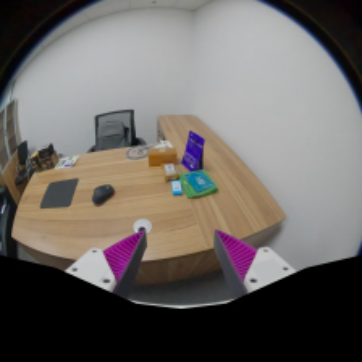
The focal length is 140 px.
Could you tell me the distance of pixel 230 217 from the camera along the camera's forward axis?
0.553 meters

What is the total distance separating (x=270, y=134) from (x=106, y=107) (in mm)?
1944

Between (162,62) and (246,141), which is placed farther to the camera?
(162,62)

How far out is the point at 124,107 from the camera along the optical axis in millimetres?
1655

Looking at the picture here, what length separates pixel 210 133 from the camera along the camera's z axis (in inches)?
48.49

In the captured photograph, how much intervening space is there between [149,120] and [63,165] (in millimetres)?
1431

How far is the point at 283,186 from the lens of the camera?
0.631 meters

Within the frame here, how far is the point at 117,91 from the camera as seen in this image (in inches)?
57.41

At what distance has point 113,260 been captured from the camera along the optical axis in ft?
0.295

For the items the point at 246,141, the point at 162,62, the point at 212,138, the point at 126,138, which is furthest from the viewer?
the point at 162,62

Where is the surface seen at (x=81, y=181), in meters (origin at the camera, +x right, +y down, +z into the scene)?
(-0.539, 0.008, 0.626)

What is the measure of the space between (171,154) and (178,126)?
0.657m

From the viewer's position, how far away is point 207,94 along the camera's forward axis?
128.0cm

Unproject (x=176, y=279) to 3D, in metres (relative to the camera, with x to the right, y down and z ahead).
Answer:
(-0.031, 0.713, 0.843)

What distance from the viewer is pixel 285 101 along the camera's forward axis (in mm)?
486

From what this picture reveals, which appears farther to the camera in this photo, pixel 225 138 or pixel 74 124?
pixel 74 124

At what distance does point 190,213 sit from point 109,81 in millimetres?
1901
